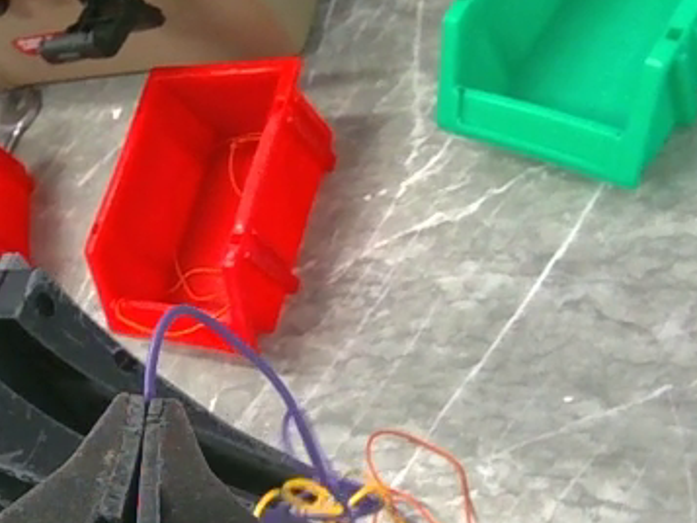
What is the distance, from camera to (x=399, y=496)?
0.473 m

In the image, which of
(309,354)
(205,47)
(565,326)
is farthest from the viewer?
(205,47)

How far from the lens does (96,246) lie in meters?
0.534

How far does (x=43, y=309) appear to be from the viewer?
24.5 centimetres

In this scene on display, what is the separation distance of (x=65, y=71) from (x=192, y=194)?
19.9 centimetres

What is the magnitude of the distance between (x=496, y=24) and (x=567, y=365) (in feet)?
0.646

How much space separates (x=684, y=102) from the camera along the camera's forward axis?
468 millimetres

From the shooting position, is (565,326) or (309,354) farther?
(309,354)

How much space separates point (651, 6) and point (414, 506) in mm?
315

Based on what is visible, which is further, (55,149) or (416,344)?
(55,149)

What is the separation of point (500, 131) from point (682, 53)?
0.099 m

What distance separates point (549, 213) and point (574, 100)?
7.2cm

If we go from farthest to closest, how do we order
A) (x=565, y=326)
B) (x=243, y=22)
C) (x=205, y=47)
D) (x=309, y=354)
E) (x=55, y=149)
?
(x=55, y=149) > (x=205, y=47) > (x=243, y=22) > (x=309, y=354) > (x=565, y=326)

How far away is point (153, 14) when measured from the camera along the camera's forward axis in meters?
0.551

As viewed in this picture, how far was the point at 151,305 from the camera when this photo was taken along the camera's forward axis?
544 mm

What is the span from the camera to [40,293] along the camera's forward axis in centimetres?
24.5

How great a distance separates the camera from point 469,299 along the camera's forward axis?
50.5 centimetres

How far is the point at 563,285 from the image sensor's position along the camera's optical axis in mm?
487

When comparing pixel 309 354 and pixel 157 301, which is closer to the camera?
pixel 309 354

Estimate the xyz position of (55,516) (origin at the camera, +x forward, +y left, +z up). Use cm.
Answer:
(8.3, 3.0, -2.7)

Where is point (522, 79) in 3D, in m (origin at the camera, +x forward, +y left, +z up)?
(0.548, -0.101, 0.110)

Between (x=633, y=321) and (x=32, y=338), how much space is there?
12.84 inches

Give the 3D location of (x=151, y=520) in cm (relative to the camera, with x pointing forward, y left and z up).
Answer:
(8.4, 2.0, -2.7)
